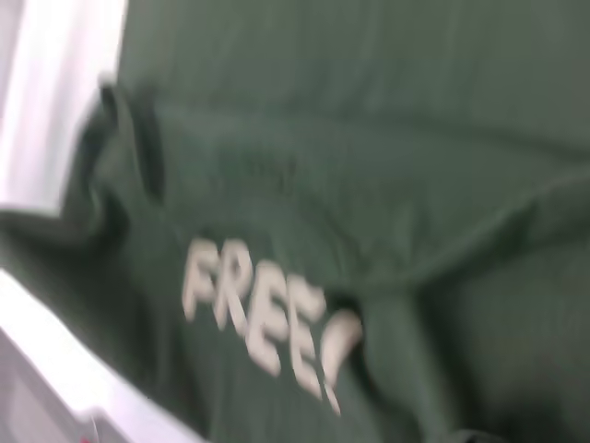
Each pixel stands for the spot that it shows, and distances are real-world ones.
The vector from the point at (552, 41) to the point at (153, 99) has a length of 33.3 cm.
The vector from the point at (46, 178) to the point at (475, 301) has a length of 56.4 cm.
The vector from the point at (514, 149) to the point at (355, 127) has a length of 9.2 cm.
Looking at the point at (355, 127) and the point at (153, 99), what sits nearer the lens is the point at (355, 127).
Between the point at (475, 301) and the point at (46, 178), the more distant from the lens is the point at (46, 178).
